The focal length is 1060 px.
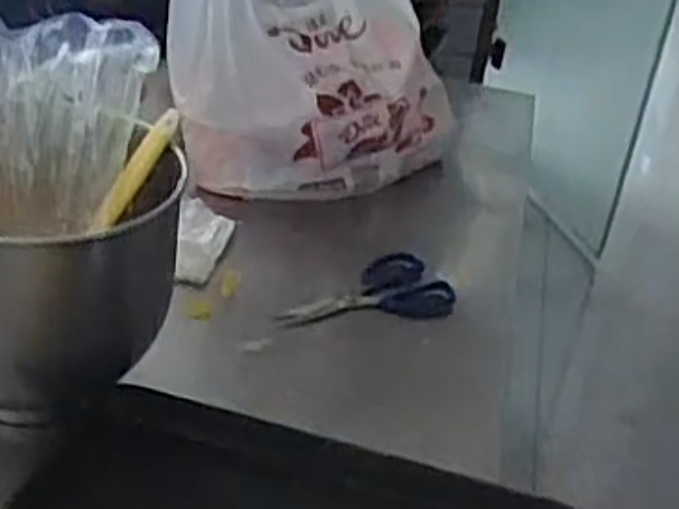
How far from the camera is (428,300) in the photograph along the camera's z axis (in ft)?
3.632

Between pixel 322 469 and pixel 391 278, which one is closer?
pixel 322 469

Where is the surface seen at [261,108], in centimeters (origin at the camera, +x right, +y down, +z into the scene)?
(-8.3, -15.7, 113.3)

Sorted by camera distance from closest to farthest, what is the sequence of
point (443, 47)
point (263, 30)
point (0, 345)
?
1. point (0, 345)
2. point (263, 30)
3. point (443, 47)

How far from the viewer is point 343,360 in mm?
1036

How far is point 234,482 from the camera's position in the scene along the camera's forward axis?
0.856m

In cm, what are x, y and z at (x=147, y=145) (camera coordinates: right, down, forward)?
(-15.3, -8.7, 83.8)

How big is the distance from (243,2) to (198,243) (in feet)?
0.840

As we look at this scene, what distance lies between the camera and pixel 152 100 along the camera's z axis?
1192 millimetres

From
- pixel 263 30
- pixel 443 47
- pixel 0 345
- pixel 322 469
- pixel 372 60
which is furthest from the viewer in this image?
pixel 443 47

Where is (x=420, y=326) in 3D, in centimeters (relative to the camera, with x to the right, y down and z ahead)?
(8.3, 7.3, 108.5)

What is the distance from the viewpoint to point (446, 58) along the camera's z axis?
9.505ft

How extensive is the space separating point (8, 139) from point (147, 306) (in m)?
0.170

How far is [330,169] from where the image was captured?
4.007 feet

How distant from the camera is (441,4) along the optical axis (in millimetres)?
2578

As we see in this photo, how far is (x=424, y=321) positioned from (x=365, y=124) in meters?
0.265

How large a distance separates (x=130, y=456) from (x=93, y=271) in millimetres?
179

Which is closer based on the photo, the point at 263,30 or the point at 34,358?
the point at 34,358

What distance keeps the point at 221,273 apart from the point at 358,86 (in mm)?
291

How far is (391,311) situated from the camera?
107.9 cm

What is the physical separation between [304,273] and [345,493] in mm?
372

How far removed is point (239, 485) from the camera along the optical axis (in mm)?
855

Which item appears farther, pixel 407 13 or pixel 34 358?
pixel 407 13
